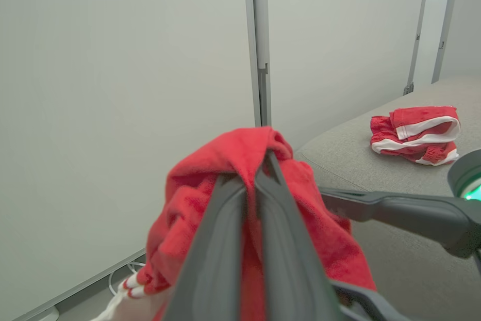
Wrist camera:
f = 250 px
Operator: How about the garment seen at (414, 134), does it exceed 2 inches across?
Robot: Yes
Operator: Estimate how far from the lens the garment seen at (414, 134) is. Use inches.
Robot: 19.0
